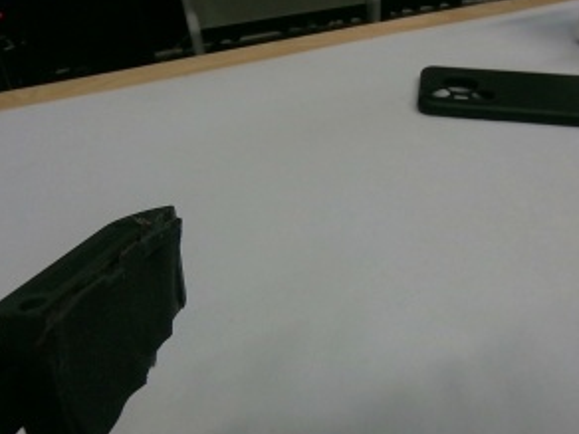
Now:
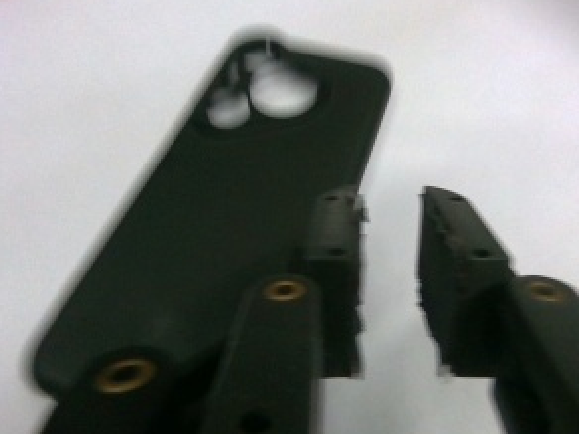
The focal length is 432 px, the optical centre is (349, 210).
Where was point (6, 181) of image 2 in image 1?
[309, 118]
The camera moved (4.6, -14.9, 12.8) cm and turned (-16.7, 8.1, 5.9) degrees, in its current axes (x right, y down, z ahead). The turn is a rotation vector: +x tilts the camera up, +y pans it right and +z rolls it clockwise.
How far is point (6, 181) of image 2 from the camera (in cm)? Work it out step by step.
Match in image 1: (309, 118)
Lens distortion: small
Corrected for the turn = (309, 118) rotated by (16.7, -8.1, -5.9) degrees = (220, -22)
Parallax in x = 220 - 6 = 214 px
Pixels from centre = 220 - 349 = -129 px
Depth = (focal length · move right - pixels from centre · move ahead) / parallax = (432 · 4.6 - (-129) · 12.8) / 214 = (1987.2 - (-1651.2)) / 214 = 3638.4 / 214 = 17.0 cm
